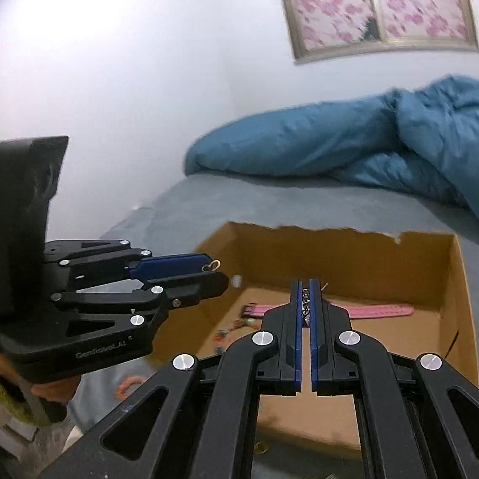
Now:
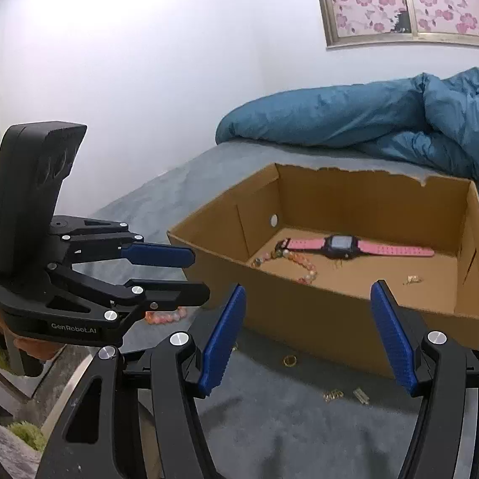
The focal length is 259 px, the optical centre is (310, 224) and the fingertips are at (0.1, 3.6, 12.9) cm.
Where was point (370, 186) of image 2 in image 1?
[337, 245]
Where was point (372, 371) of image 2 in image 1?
[343, 456]
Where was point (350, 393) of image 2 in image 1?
out of view
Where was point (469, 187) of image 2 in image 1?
[452, 243]
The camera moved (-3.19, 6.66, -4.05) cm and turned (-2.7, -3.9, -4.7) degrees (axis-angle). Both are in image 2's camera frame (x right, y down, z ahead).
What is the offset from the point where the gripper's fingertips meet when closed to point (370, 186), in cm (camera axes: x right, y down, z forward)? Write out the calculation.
Same point in image 1: (337, 245)
Lens distortion: small
Corrected for the turn = (337, 245) rotated by (2.7, 3.9, 4.7) degrees = (354, 236)
Shift in y = 236 - 186 = 50 px
Pixels from centre = 236 - 224 = 12 px
Depth = (focal length * move down - pixels from centre * move ahead) / shift = (259 * 6.66 - 12 * (-4.05)) / 50 = (1724.94 - (-48.6)) / 50 = 1773.54 / 50 = 35.5 cm
Right of the camera ~ 8.4 cm
Down from the camera ~ -5.4 cm
Offset = (right, down, depth) - fingertips = (8.4, -5.4, 35.5) - (0.1, 3.6, 12.9) = (8.3, -9.0, 22.6) cm
Between the fingers? no
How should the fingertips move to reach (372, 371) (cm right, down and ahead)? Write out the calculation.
Same point in image 1: (343, 456)
Lens distortion: too large to triangulate
Depth ~ 20.0 cm
Right of the camera ~ 5.6 cm
Down from the camera ~ 13.2 cm
Offset = (right, down, depth) - fingertips = (5.6, 13.2, 20.0) - (0.1, 3.6, 12.9) = (5.5, 9.6, 7.1) cm
Between the fingers? no
